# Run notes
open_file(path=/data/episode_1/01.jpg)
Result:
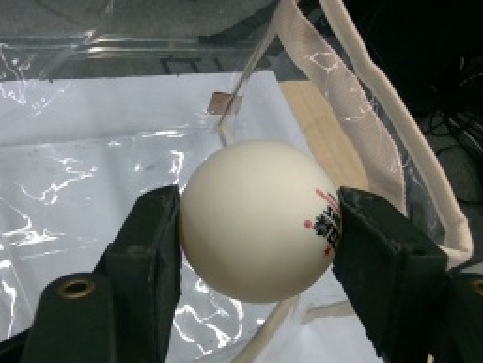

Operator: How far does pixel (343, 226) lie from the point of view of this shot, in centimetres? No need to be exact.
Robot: 9cm
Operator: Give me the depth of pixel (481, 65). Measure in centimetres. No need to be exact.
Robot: 164cm
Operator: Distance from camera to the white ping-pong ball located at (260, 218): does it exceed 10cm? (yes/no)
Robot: No
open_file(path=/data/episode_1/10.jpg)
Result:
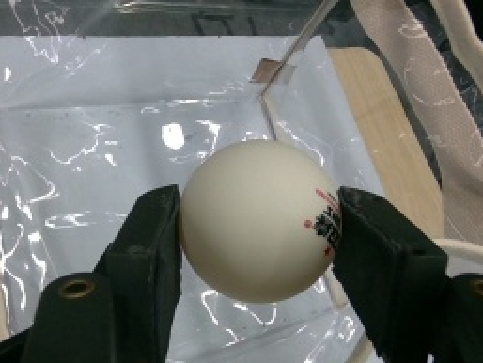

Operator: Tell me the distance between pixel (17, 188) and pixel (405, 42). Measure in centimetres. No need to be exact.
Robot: 26cm
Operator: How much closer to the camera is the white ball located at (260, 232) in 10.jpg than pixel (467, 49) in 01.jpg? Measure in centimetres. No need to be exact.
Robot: 132cm
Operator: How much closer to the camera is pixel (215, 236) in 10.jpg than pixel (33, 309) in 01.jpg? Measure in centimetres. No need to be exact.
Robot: 19cm
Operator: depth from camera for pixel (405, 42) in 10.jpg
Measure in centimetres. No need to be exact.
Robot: 21cm
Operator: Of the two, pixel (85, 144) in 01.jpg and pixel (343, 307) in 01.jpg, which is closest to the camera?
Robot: Pixel (343, 307) in 01.jpg
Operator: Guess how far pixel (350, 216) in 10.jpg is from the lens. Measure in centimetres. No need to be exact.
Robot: 9cm
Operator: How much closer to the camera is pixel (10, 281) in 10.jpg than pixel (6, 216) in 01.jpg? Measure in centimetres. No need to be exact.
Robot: 4cm
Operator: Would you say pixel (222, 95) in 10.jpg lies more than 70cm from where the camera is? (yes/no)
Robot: No
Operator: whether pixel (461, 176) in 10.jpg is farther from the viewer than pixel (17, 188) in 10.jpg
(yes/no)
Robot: No
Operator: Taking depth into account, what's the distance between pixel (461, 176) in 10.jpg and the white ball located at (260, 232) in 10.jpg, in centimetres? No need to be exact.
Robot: 16cm
